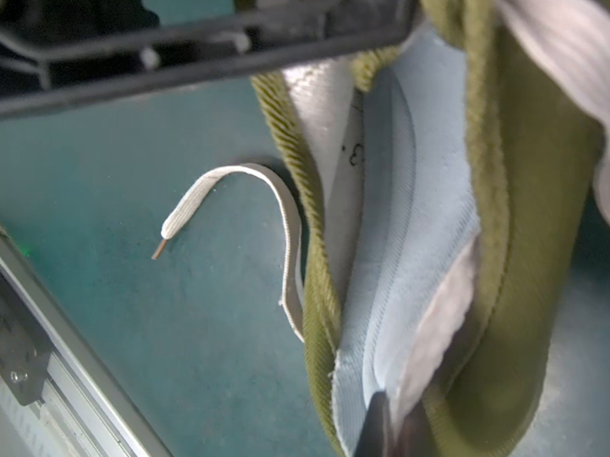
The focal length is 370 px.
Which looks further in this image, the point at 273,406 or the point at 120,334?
the point at 120,334

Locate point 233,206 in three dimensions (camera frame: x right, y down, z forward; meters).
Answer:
(-0.037, -0.012, 0.218)

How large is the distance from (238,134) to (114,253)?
14.1 centimetres

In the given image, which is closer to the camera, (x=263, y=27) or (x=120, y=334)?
(x=263, y=27)

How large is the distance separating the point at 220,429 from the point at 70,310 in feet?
0.547

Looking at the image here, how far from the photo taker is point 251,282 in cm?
21.7

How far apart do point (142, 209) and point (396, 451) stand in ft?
0.757

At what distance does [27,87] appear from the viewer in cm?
7.5

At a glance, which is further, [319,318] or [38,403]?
[38,403]

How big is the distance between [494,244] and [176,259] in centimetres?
21.3

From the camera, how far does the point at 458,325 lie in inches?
3.28

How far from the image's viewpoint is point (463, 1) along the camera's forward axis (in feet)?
0.185

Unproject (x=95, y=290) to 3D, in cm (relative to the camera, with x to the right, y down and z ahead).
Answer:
(-14.8, 4.1, 31.4)

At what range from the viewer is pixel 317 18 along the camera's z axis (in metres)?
0.063

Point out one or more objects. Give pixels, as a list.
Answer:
- pale insole (398, 223)

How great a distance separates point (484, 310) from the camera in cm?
8.3

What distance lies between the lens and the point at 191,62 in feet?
0.235

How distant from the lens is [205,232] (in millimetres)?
234
